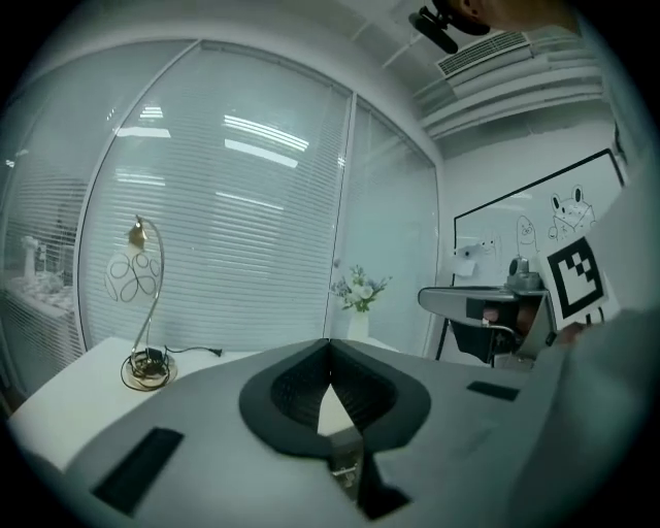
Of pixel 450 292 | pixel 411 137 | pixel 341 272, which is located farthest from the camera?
pixel 411 137

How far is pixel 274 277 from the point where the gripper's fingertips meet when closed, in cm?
52.9

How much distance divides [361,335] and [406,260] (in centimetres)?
69.7

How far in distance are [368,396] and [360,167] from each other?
97.2 centimetres

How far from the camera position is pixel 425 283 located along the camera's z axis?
1.160 m

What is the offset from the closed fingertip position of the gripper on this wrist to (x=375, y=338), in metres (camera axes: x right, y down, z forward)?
(0.268, 0.400, 0.764)

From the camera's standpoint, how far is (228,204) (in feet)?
1.603

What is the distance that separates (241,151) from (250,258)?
43.4 centimetres

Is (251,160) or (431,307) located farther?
(251,160)

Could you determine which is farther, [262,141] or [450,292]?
[262,141]

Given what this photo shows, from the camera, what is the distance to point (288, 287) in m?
0.616

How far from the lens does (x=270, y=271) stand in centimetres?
58.0

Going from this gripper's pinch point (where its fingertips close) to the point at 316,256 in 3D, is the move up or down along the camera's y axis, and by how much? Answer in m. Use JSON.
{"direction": "up", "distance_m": 0.088}

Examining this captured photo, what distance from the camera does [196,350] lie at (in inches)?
16.66

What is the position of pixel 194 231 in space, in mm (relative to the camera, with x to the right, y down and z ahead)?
(-469, -113, 433)

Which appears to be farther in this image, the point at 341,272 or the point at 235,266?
the point at 341,272

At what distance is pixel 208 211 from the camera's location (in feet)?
1.491

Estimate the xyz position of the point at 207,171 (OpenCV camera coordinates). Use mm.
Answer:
(-449, -340, 435)

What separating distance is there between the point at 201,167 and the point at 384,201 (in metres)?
0.929

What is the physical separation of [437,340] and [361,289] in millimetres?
1347

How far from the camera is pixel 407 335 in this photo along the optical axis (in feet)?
3.489

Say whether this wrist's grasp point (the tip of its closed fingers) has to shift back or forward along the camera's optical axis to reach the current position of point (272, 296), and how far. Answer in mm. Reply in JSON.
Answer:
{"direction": "forward", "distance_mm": 475}

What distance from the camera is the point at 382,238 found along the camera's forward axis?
878mm

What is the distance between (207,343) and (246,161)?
71.5cm

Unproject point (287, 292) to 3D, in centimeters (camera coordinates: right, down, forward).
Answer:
(-17.5, 11.5, 61.4)

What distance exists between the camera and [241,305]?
1.723ft

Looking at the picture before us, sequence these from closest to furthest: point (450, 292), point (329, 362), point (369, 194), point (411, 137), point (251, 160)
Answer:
point (329, 362)
point (450, 292)
point (251, 160)
point (369, 194)
point (411, 137)
